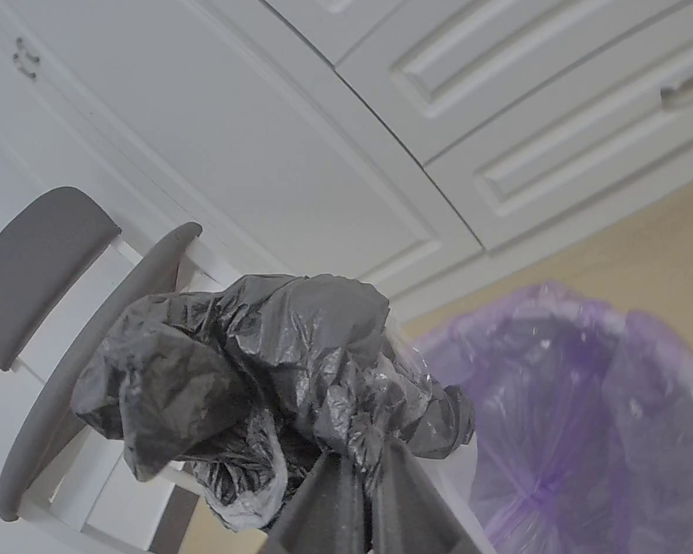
### depth of the spot at <206, 114>
Report lengths in cm.
42.9 centimeters

### depth of the spot at <450, 133>
Report lengths in cm.
37.2 centimeters

### depth of the spot at <135, 163>
Report lengths in cm.
52.1 centimeters

### depth of the spot at <105, 312>
Report lengths in cm.
24.6 centimeters

### depth of the spot at <115, 102>
Report lengths in cm.
43.7 centimeters

### depth of the spot at <423, 204>
Report lengths in cm.
45.4 centimeters

### dist the spot at <307, 151> to the spot at <135, 163> (cm)?
37.5 centimeters

### how far is the spot at <115, 102> from the spot at <105, 312> in real life
Report lengths in cm.
44.9 centimeters

